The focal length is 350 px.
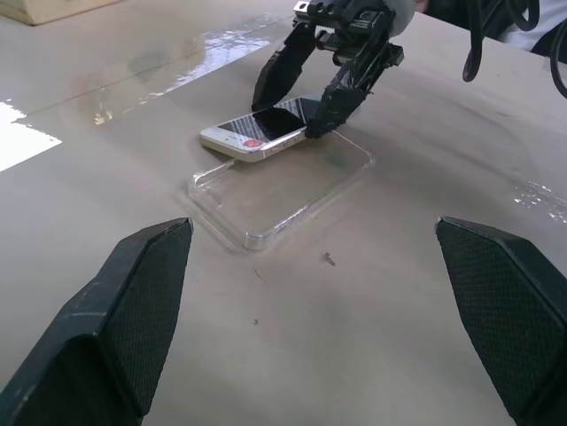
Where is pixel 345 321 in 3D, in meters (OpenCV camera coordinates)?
(0.028, 0.049, 0.159)

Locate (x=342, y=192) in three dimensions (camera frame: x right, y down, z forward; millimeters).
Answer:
(37, -14, 222)

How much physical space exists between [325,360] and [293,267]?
0.05m

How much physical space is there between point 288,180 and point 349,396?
0.13 meters

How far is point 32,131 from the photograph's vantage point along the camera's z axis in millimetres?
216

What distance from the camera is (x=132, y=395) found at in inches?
2.49

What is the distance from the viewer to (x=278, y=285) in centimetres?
16.8

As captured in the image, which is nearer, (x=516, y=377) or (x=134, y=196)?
(x=516, y=377)

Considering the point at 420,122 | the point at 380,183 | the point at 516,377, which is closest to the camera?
the point at 516,377

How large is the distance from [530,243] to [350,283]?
108mm

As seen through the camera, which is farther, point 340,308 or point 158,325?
point 340,308

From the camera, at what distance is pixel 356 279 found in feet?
0.58

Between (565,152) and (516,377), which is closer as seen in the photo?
(516,377)

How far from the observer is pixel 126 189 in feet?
0.64

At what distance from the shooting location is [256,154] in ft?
0.71

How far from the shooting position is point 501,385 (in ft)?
0.23

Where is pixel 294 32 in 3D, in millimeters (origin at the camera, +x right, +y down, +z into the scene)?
(8, -135, 257)

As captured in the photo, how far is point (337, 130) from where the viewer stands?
0.884 ft

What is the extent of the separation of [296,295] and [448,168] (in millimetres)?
166

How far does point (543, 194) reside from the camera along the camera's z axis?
254 mm

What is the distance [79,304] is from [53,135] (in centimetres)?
20.3

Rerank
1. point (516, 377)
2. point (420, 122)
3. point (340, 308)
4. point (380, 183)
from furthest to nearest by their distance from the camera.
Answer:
point (420, 122) → point (380, 183) → point (340, 308) → point (516, 377)

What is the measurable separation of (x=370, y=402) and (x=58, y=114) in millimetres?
252
